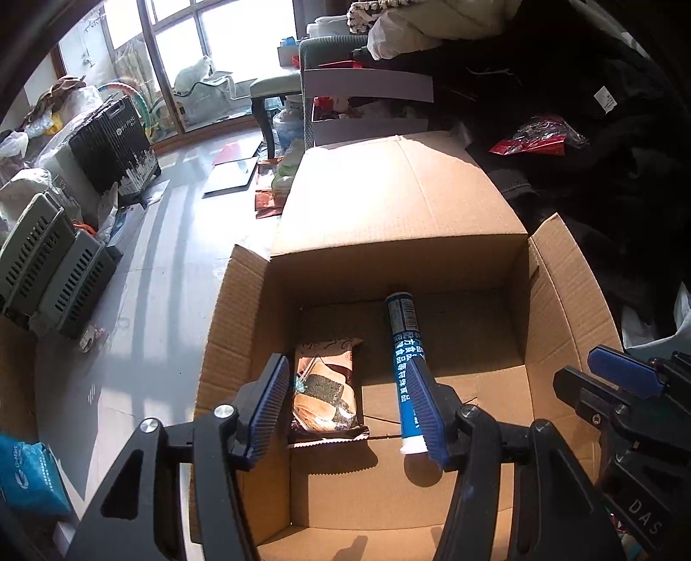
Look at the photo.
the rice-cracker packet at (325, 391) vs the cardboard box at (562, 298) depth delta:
5.7cm
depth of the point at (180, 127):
136.7cm
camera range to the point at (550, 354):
16.5cm
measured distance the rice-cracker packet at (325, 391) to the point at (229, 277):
11.8cm
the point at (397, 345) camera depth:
22.2cm
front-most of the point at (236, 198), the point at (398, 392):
the point at (398, 392)
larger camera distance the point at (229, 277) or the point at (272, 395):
the point at (229, 277)
